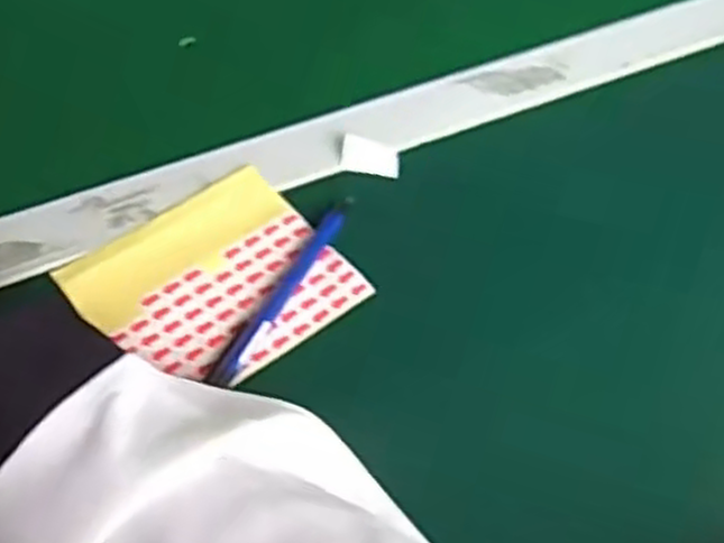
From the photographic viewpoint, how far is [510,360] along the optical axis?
470 mm

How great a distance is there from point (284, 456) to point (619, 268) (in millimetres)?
228

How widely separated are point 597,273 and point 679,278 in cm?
3.9

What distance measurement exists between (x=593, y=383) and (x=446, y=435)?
0.264 feet

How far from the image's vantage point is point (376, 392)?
462 mm

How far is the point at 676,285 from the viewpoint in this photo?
455 mm

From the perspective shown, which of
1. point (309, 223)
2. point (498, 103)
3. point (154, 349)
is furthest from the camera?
point (498, 103)

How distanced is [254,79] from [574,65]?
0.30m

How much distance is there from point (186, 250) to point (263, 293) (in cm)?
4.4

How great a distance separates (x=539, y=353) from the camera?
0.47 meters

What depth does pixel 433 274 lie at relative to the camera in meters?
0.47

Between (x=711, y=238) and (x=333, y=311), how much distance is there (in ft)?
0.65

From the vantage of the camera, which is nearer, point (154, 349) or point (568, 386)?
point (154, 349)

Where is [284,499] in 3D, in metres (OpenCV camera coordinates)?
(-0.026, 0.076, 0.284)

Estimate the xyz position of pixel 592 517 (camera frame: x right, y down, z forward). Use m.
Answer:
(0.114, 0.123, 0.441)

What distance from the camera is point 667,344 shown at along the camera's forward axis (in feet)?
1.48

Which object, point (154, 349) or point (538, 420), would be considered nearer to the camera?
point (154, 349)

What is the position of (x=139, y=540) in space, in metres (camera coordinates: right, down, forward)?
(-0.074, 0.090, 0.280)

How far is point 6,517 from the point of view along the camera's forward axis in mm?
284

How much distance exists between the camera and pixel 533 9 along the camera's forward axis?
1.22 m

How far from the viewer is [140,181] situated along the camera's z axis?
1.468 feet

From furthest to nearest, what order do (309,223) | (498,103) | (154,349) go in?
(498,103) → (309,223) → (154,349)

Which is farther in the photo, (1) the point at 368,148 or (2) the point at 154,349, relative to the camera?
(1) the point at 368,148
